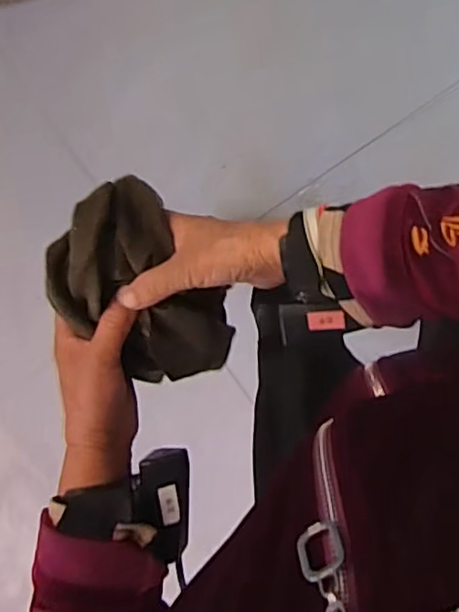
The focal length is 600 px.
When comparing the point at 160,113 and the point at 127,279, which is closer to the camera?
the point at 127,279

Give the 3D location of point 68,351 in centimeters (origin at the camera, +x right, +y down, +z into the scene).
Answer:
(-11.9, 3.0, 46.7)

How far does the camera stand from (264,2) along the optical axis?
1122mm

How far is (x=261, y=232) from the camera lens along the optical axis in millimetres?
401

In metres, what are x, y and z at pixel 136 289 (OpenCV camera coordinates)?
(-0.064, -0.014, 0.430)

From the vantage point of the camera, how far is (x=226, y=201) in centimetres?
119.3

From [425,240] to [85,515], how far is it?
0.278m

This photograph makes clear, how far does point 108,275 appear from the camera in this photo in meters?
0.430

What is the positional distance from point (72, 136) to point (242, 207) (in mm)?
382

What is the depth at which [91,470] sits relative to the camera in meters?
0.440

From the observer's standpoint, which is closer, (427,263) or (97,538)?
(427,263)

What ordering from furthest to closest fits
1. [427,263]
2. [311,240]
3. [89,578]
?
[89,578] → [311,240] → [427,263]

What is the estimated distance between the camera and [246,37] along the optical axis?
3.777 ft

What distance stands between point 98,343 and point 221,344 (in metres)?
0.098

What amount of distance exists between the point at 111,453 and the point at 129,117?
3.022 ft

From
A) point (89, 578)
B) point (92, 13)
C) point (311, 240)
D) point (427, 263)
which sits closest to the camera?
point (427, 263)

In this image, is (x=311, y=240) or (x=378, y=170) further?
(x=378, y=170)

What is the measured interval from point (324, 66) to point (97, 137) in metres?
0.497

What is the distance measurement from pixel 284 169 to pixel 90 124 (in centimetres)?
41.6

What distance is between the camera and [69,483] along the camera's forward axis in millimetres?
443

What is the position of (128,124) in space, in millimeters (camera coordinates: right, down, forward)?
(-211, -382, 1218)

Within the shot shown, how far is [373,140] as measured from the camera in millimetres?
1176

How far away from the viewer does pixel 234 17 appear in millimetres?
1134
